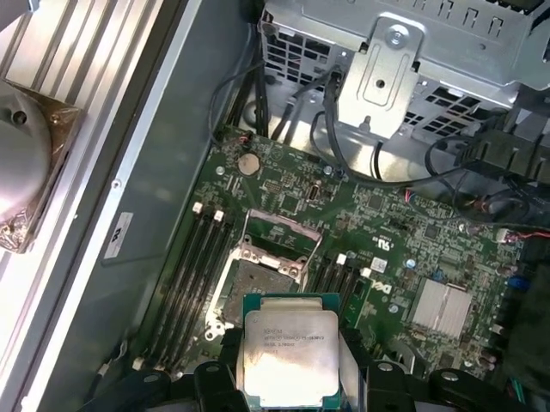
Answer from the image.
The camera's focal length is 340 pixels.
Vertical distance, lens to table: 33.4 cm
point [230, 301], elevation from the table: 2.2 cm
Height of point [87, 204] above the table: 17.0 cm
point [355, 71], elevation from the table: 9.7 cm
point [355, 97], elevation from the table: 9.7 cm
